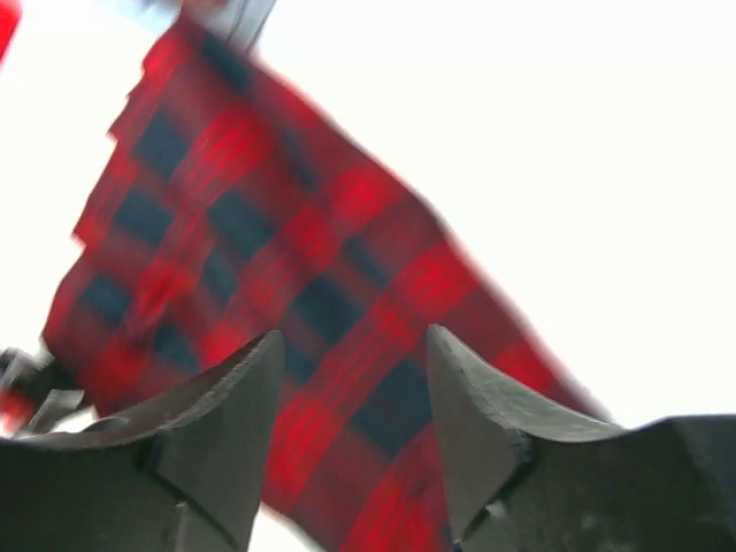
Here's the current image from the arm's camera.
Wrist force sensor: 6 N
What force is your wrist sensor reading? My wrist force sensor reads 6 N.
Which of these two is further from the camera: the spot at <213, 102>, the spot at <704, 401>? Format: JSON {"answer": "spot at <213, 102>"}
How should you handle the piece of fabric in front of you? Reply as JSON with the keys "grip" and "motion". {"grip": "pinch a fold or edge of the fabric between the fingers", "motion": "lift slowly so it doesn't slip out or snag"}
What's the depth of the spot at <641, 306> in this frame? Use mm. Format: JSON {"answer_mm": 283}
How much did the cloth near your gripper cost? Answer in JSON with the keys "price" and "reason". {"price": null, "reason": "I can't tell what the cloth cost from a photo"}
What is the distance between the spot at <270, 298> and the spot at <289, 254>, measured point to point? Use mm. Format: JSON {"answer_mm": 33}
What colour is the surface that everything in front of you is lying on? The surface is white.
